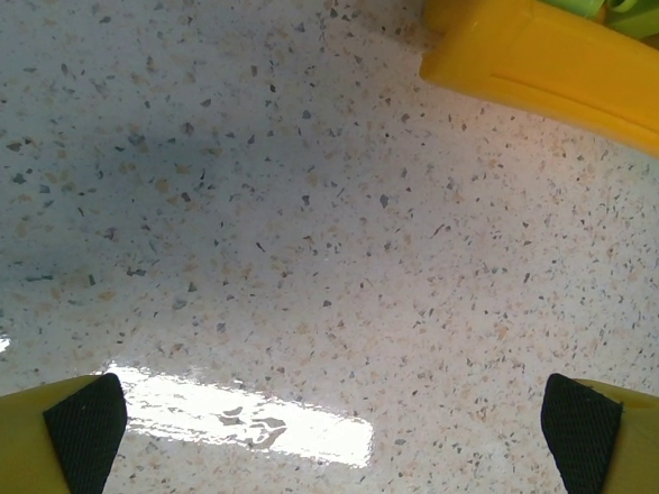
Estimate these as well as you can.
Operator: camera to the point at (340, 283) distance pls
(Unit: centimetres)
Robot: Roughly 14.8 centimetres.
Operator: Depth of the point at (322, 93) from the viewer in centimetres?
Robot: Roughly 13.6 centimetres.
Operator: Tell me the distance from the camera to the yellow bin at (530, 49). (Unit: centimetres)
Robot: Roughly 11.7 centimetres.
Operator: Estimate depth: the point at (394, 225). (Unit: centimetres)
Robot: Roughly 15.2 centimetres.
